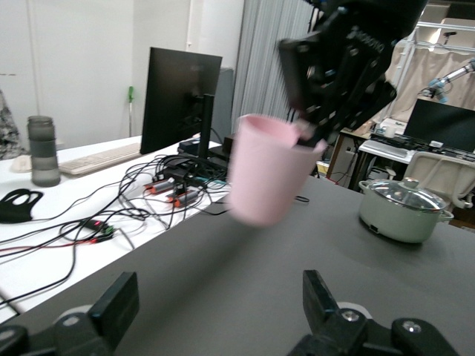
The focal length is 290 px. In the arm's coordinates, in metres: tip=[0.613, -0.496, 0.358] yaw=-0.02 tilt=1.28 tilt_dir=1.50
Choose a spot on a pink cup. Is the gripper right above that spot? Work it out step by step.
Pink cup: pixel (271, 168)
Where the gripper would land: below the image
Error right in the image ≈ 0.034 m
Error up in the image ≈ 0.122 m
Image right, in the arm's axes = (cos(yaw), sin(yaw)) = (cos(-0.02), sin(-0.02)) = (1.000, -0.020)
Image up, in the arm's axes = (-sin(yaw), cos(yaw)) = (0.020, 1.000)
Move = error right × image right + error up × image up = 0.034 × (1.000, -0.020) + 0.122 × (0.020, 1.000) = (0.036, 0.121) m
Target = tip + move = (0.613, -0.496) + (0.036, 0.121) = (0.649, -0.375) m
Distance to move = √(0.036² + 0.121²) = 0.126 m
Lined up (within 0.02 m)? 0.126 ≥ 0.02, so no
